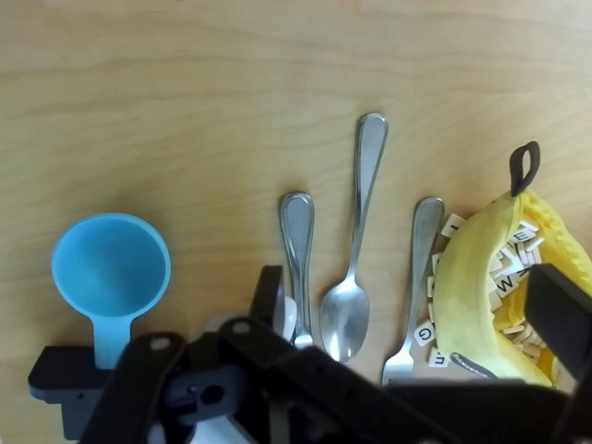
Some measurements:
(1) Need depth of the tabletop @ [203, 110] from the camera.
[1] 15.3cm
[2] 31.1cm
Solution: [2] 31.1cm
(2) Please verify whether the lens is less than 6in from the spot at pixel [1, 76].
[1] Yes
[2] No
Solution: [2] No
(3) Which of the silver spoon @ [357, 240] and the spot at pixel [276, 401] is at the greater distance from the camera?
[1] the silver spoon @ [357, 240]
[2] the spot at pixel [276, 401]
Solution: [1] the silver spoon @ [357, 240]
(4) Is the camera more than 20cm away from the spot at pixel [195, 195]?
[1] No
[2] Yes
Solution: [2] Yes
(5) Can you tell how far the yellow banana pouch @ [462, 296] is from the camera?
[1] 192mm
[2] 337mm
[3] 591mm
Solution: [2] 337mm
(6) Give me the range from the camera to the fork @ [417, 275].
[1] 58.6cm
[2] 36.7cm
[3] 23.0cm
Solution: [2] 36.7cm
